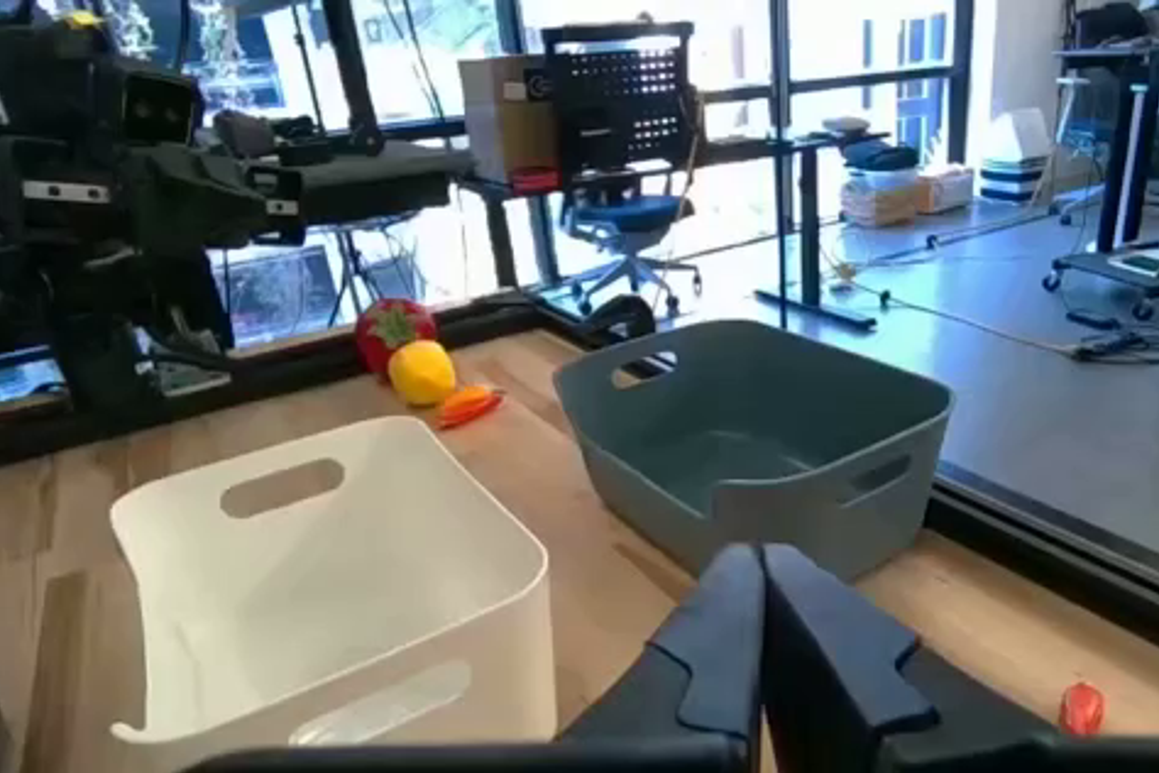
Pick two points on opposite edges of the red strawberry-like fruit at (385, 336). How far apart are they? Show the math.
Real span ≈ 6.8 cm
Edge pixels: (362, 358), (420, 306)
Apparent span = √((420 - 362)² + (358 - 306)²) = 78 px
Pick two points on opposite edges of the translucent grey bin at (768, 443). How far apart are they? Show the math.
Real span ≈ 20.4 cm
Edge pixels: (563, 406), (926, 498)
Apparent span = √((926 - 563)² + (498 - 406)²) = 374 px
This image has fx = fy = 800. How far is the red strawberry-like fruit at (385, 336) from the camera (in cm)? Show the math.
Depth = focal length × real span / apparent span = 800 × 6.8 / 78 = 69.7 cm
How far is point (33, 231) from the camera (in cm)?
44.8
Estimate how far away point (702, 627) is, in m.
0.077
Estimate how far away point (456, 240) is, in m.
3.401
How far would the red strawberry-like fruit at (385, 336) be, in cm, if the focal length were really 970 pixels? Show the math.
Depth = focal length × real span / apparent span = 970 × 6.8 / 78 = 84.6 cm
